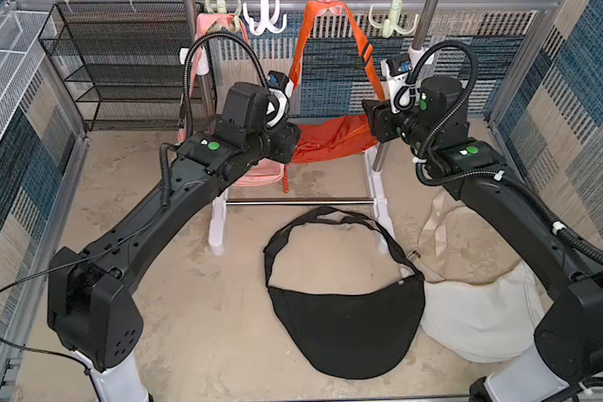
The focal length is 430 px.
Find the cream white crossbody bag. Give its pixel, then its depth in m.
(483, 301), 0.862 m
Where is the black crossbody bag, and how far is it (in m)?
(354, 335), 0.829 m
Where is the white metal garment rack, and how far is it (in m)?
(219, 204), 1.009 m
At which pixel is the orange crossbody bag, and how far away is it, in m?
(316, 138), 0.995 m
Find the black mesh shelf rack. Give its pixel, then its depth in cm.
(132, 54), 109.3 cm
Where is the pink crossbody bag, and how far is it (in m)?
(263, 172), 0.934 m
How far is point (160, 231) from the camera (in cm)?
51.1
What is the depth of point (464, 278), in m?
0.924
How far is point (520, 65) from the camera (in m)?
1.094
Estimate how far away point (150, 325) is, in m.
0.874
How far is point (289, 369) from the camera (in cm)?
81.9
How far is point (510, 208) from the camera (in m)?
0.528
